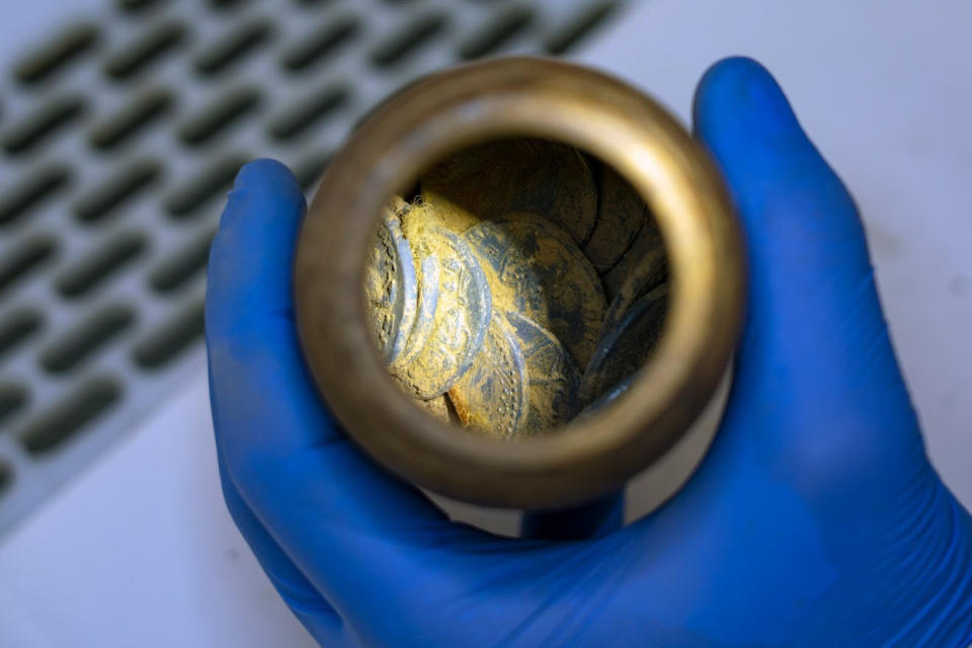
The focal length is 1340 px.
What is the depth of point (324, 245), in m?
0.216
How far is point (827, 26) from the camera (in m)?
0.328
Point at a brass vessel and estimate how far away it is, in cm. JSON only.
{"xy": [594, 134], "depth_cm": 21.5}
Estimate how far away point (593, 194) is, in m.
0.259
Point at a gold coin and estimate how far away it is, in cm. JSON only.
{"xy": [449, 310], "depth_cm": 25.4}
